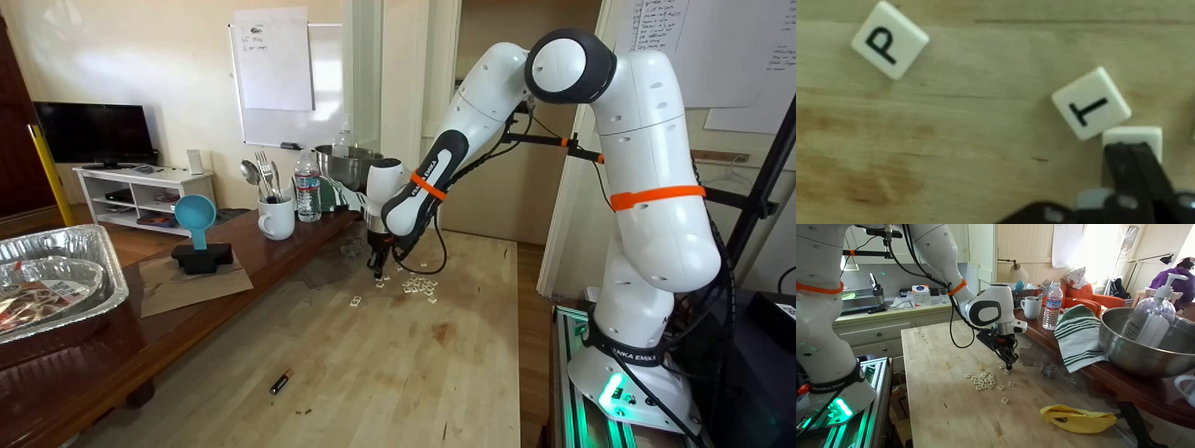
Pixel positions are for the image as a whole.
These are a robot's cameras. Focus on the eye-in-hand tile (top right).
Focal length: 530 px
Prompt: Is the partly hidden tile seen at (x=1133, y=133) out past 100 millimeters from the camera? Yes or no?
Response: Yes.

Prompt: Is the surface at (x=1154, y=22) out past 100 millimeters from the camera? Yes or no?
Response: Yes.

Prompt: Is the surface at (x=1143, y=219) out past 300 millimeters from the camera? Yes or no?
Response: No.

